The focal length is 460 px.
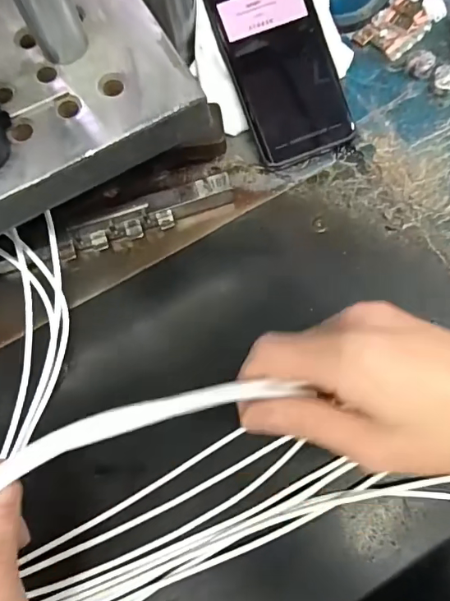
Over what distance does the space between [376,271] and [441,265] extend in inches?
1.79

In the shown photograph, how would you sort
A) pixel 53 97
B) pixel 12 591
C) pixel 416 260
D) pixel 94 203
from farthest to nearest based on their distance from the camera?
pixel 94 203, pixel 416 260, pixel 53 97, pixel 12 591

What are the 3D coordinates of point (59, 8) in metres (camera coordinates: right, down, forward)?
(-0.076, -0.134, 0.228)

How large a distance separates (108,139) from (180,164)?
13.2cm

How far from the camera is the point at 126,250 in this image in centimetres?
34.5

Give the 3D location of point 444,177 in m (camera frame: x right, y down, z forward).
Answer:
(0.163, -0.091, 0.341)

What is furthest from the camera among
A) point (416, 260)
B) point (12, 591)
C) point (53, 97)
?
point (416, 260)

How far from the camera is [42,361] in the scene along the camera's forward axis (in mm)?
316

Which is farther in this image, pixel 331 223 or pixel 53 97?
pixel 331 223

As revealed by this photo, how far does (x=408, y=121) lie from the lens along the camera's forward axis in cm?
36.0

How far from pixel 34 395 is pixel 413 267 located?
27.4 cm

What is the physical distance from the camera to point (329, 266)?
0.331 m

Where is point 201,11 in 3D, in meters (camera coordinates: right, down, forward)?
(-0.016, -0.203, 0.343)

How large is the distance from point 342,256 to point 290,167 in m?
0.081

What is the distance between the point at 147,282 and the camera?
34.6 centimetres

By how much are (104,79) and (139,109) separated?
2.4 centimetres

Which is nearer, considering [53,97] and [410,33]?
[53,97]

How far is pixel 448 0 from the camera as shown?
383mm

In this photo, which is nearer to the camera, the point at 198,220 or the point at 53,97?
the point at 53,97

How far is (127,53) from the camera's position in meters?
0.244

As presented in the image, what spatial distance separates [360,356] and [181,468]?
0.161m

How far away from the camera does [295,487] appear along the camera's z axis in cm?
28.3

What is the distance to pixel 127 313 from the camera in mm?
340
